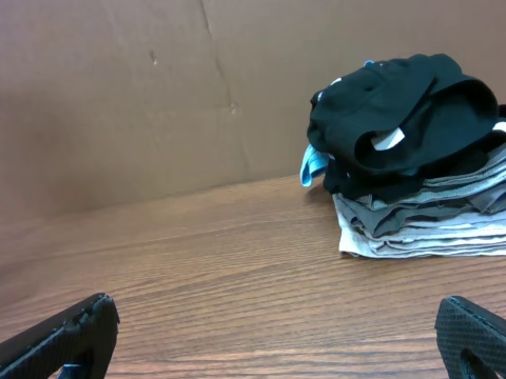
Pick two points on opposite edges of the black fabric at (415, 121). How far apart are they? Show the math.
Real size ≈ 14.6 cm
Edges: (393, 60), (435, 176)
Size in pixels = √((435 − 393)² + (176 − 60)²) = 123 px
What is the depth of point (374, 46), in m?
0.546
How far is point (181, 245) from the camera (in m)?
0.495
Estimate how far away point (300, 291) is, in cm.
36.3
